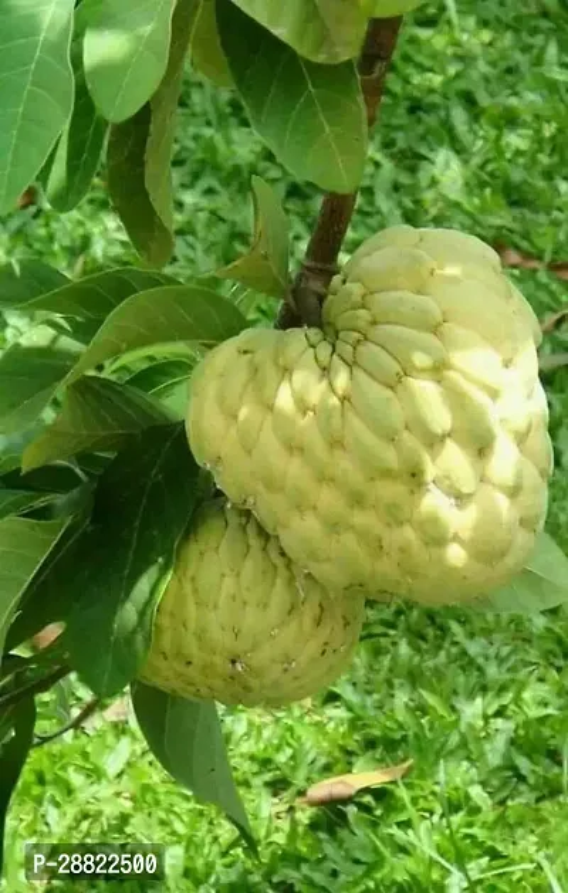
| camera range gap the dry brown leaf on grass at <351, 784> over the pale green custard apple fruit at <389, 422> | 57.4 centimeters |
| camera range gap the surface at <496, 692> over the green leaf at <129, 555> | 59.3 centimeters |
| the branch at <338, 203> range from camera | 61.5 centimeters |
